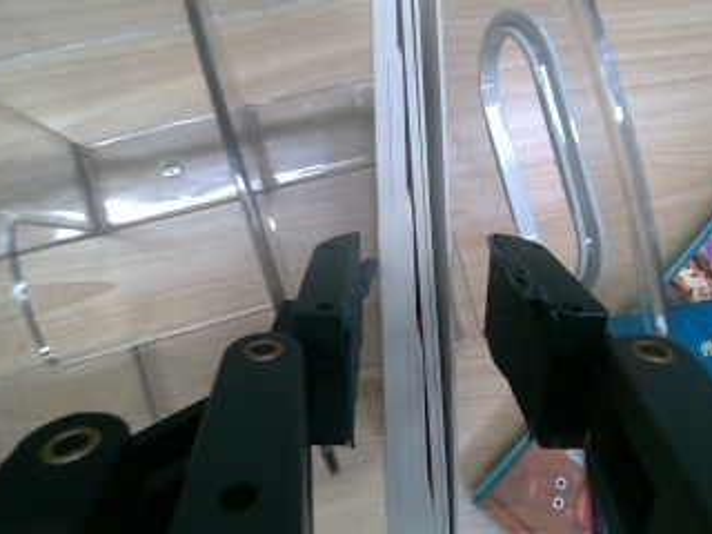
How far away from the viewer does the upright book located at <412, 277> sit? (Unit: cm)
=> Roughly 10.6 cm.
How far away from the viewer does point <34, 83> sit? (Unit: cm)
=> Roughly 23.1 cm.
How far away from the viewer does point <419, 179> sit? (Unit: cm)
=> Roughly 10.9 cm.
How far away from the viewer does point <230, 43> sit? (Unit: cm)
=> Roughly 23.8 cm.
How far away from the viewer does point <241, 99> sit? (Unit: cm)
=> Roughly 23.9 cm.
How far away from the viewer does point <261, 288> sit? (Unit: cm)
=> Roughly 24.0 cm.
